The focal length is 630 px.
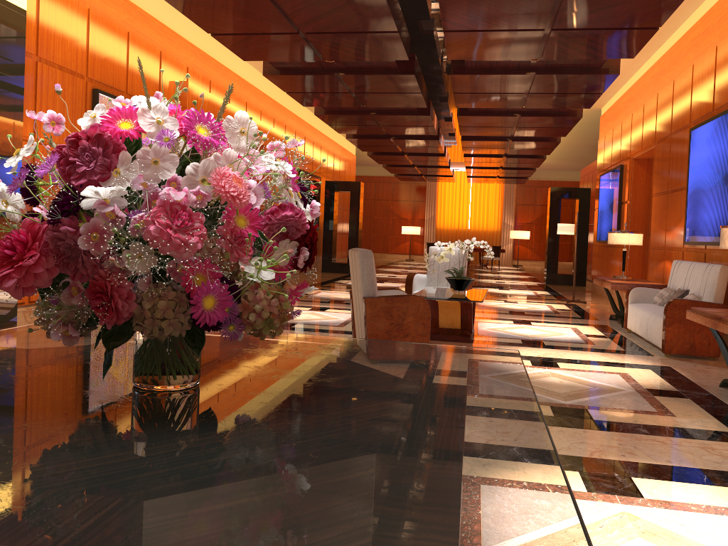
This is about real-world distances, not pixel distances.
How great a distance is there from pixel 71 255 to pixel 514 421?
2.90 ft

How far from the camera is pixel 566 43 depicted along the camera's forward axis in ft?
22.8

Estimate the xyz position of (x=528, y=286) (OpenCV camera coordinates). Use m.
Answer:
(3.93, 0.93, 15.04)

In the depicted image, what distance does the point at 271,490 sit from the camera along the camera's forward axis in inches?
33.0

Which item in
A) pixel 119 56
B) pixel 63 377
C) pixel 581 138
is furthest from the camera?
pixel 581 138

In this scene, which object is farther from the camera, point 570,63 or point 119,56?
point 570,63

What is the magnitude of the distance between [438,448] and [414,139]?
13.6m

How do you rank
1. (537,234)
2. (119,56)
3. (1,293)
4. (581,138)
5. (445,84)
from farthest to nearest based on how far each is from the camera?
(537,234) → (581,138) → (445,84) → (119,56) → (1,293)

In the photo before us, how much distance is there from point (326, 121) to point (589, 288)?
7800 millimetres

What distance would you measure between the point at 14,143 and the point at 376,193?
23115 mm

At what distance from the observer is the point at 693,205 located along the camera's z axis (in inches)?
300

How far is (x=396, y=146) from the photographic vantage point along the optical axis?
15.6 metres

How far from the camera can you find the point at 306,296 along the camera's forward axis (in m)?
10.7

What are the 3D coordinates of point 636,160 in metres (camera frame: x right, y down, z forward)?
(4.83, -1.55, 11.15)

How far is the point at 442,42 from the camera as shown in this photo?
993cm

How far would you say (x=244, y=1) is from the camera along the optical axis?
6057 millimetres

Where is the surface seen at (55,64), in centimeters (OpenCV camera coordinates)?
(-315, -187, 644)

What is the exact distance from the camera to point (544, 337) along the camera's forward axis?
284 inches

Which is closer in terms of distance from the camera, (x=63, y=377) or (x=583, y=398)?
(x=63, y=377)

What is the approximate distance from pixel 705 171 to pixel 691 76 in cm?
157

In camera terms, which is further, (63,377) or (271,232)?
(63,377)

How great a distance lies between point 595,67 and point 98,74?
609 centimetres

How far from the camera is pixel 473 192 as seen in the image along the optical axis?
27715 mm
